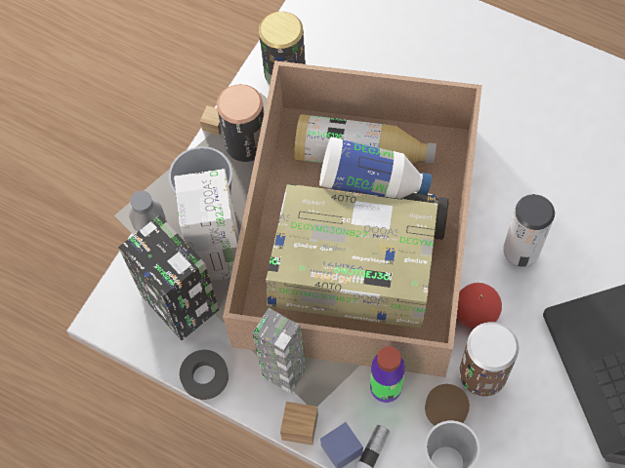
**Depth reading at the can seen at column 240, row 120?**
Depth: 5.1 feet.

**Quick one: depth of the cube seen at column 342, row 446?**
Looks like 4.8 feet.

**Estimate, in the real 3D scene, the distance from the cube seen at column 342, row 446 to the can seen at column 240, row 120.**
1.6 feet

